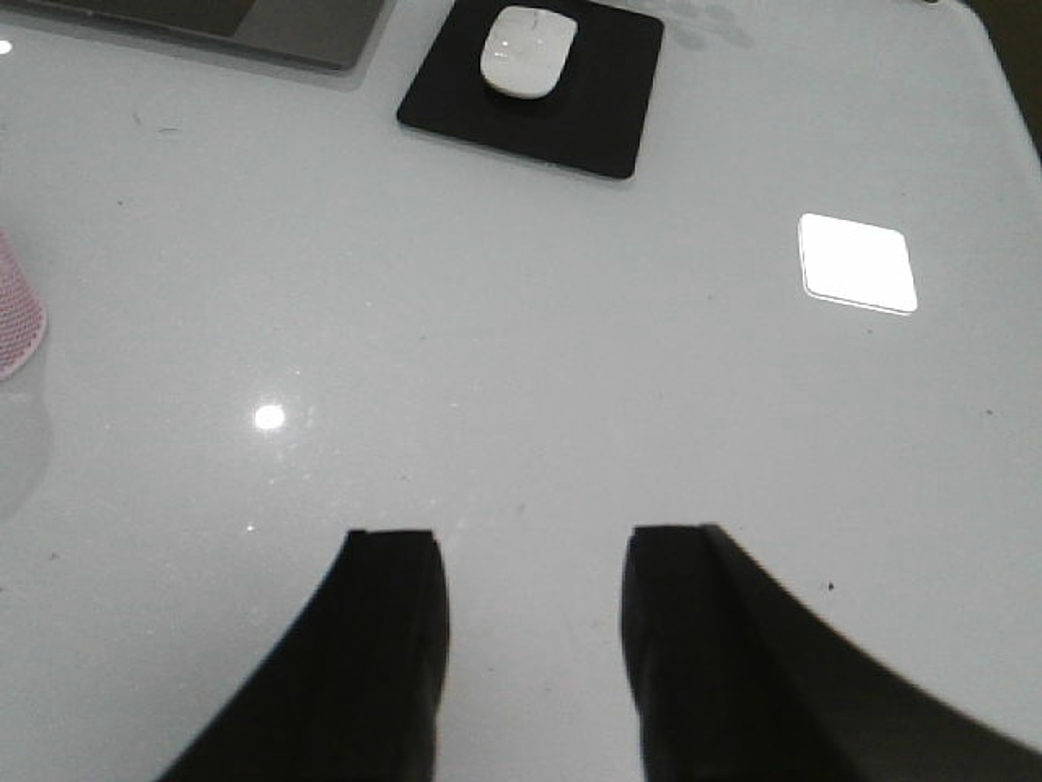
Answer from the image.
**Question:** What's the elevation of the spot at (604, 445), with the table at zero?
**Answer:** 0.000 m

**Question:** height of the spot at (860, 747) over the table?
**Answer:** 0.274 m

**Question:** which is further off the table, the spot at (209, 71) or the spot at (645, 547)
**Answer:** the spot at (645, 547)

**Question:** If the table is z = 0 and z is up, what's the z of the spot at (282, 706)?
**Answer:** 0.259 m

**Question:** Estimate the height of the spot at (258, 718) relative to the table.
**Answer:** 0.259 m

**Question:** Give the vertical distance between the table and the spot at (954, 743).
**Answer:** 0.274 m

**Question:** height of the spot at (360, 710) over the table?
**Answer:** 0.260 m

